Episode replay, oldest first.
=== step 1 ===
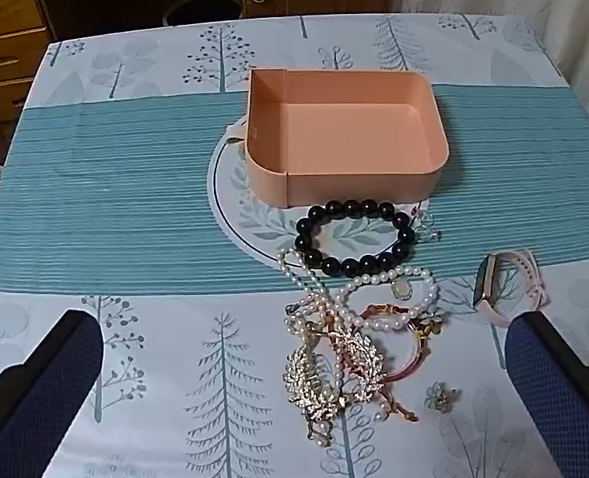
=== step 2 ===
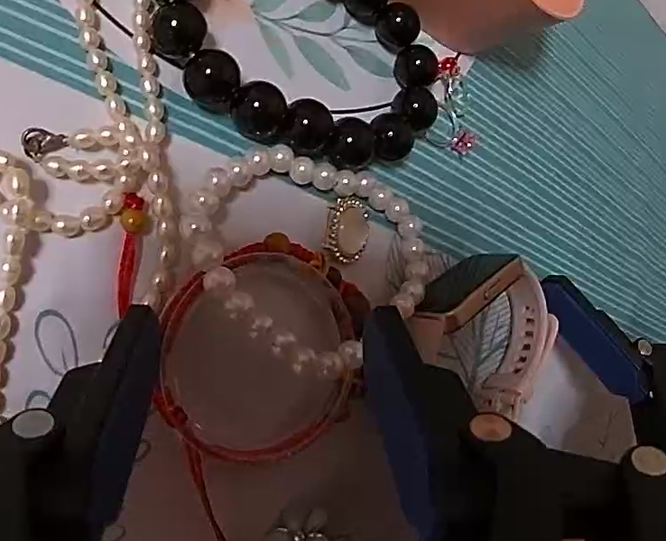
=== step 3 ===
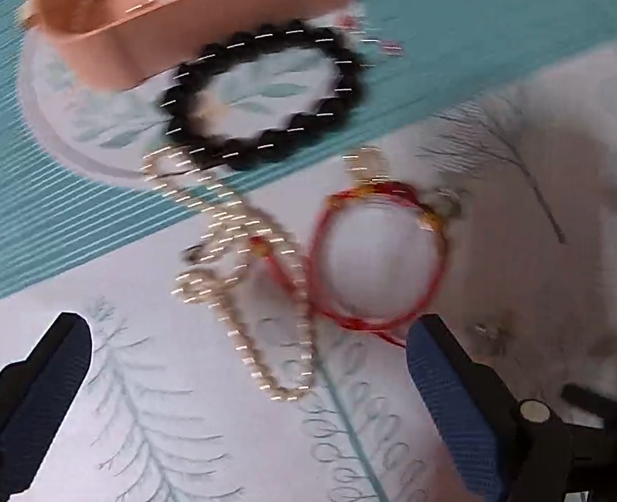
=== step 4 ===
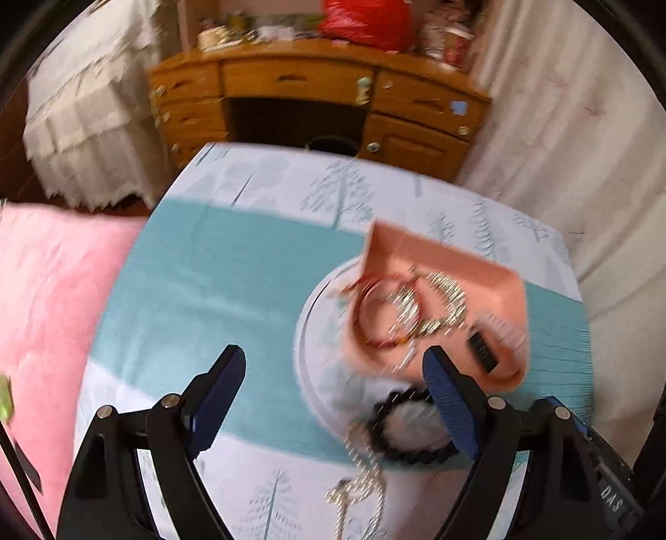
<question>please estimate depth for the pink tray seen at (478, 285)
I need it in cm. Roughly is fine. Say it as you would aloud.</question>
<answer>Twenty-six centimetres</answer>
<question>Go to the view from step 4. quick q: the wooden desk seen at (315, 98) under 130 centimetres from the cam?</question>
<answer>Yes</answer>
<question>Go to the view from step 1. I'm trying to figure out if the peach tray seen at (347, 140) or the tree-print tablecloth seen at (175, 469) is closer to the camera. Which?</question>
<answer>The tree-print tablecloth</answer>
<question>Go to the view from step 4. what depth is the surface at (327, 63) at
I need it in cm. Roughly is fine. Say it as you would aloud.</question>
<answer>Fifty-six centimetres</answer>
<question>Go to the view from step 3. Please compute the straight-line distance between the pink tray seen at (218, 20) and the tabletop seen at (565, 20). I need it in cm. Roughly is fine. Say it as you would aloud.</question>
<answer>Twenty-two centimetres</answer>
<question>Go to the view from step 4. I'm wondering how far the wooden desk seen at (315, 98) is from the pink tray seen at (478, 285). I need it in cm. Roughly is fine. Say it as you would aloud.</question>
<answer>Seventy-two centimetres</answer>
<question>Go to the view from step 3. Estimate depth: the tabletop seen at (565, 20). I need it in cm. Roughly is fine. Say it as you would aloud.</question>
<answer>Twenty-two centimetres</answer>
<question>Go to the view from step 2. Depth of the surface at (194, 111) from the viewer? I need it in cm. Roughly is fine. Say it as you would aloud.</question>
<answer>Fourteen centimetres</answer>
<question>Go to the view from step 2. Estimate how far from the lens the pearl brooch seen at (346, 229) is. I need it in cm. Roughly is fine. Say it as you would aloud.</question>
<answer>Seventeen centimetres</answer>
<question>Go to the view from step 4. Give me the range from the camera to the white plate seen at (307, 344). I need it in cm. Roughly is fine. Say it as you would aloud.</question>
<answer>Twenty-two centimetres</answer>
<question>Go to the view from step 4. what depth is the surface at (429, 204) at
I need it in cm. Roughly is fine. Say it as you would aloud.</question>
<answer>Thirty-two centimetres</answer>
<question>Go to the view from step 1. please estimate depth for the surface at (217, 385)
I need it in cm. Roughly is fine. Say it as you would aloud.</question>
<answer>Thirty-four centimetres</answer>
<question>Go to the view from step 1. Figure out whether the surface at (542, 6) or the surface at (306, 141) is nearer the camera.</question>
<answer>The surface at (306, 141)</answer>
